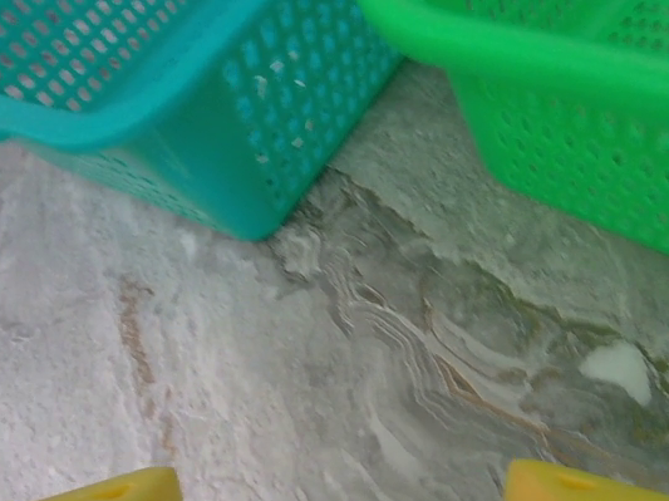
Question: Which horizontal direction in the frame should the gripper slide to get away from the green basket near (599, 106)?
Answer: left

Question: With the green basket near (599, 106) as the destination, does the teal basket near (207, 109) travel closer to the camera or farther from the camera?
Answer: closer

Question: To line up with the teal basket near (207, 109), should the gripper slide right or left?
Answer: left

